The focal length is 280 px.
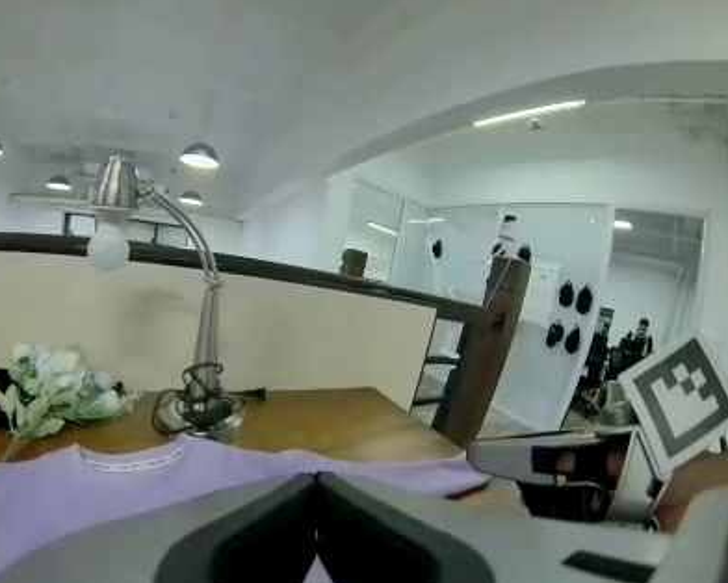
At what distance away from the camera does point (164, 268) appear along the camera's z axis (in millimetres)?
425

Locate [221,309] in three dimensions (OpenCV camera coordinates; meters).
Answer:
(-0.272, 0.029, 0.495)

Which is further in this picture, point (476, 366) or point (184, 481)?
point (476, 366)

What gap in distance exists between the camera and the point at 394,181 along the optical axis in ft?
12.748

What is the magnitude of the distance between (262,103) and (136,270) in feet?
11.736

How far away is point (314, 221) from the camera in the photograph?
3.483 meters

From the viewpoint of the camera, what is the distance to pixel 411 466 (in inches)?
15.73

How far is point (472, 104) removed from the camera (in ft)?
4.978

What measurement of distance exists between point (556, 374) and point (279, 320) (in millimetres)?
3053

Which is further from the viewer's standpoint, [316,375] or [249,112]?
[249,112]

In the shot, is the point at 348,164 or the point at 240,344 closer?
the point at 240,344

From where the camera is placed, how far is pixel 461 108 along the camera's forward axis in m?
1.586

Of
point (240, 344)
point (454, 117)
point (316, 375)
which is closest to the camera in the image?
point (240, 344)

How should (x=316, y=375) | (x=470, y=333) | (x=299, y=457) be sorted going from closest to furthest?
(x=299, y=457) → (x=316, y=375) → (x=470, y=333)

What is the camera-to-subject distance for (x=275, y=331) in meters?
0.567

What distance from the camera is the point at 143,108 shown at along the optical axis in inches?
107.73

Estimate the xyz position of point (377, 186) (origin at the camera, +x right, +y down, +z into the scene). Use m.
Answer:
(0.208, -1.413, 3.787)

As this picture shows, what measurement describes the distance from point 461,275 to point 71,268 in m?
3.834

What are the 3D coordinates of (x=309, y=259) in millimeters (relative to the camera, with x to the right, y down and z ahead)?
(-671, -415, 3466)

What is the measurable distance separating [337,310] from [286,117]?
11.791ft

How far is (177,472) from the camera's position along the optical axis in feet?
0.807

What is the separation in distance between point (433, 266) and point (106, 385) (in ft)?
13.366

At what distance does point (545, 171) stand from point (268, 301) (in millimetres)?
3563
